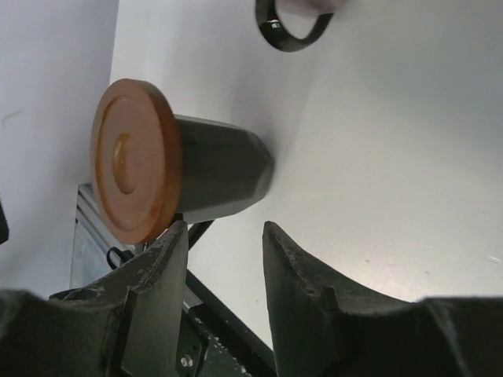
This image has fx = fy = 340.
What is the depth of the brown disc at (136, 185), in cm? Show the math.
Actual size ≈ 10.1 cm
Endpoints: (136, 80), (136, 243)
Size in the image = 243 − 80 = 163 px
Distance from the camera = focal length × actual size / size in the image = 340 × 10.1 / 163 = 21.1 cm
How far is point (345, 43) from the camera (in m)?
0.235
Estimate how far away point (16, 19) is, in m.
0.470
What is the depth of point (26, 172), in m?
0.563
